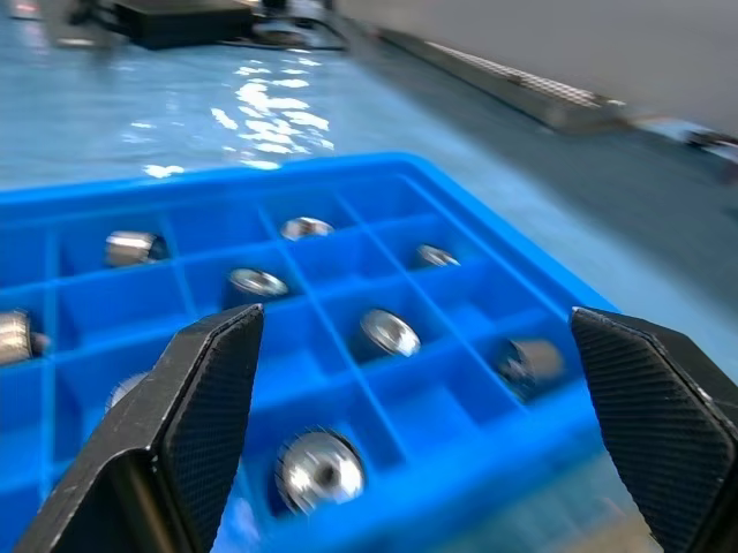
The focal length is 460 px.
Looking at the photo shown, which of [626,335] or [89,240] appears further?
[89,240]

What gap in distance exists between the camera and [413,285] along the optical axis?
0.781ft

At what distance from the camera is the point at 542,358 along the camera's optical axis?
20.5cm

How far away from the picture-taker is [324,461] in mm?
167

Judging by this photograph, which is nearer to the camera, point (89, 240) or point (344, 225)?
point (89, 240)

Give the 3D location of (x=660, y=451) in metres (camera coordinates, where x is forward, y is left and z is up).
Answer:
(0.072, -0.049, -0.028)

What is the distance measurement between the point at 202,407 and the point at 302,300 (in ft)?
0.500

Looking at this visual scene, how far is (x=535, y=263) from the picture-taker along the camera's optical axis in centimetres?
23.5

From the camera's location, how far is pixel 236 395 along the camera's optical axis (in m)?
0.084

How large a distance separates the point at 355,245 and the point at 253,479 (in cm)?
14.3

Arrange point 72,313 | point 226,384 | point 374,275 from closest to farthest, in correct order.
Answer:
point 226,384, point 72,313, point 374,275

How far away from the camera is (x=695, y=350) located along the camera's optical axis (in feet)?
0.250

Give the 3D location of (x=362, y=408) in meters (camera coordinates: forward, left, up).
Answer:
(0.184, -0.002, -0.052)

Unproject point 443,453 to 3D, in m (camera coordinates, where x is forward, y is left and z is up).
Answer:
(0.143, -0.027, -0.055)

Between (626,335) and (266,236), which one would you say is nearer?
(626,335)

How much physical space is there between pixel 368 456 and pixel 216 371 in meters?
0.120

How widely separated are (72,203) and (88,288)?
0.170 feet

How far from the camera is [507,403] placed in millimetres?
184

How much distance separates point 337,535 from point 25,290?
177mm

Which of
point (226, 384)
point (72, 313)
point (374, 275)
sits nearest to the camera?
point (226, 384)

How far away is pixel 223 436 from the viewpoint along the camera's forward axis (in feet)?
0.249

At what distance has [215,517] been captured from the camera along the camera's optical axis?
72mm

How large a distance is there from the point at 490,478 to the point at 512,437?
16 mm
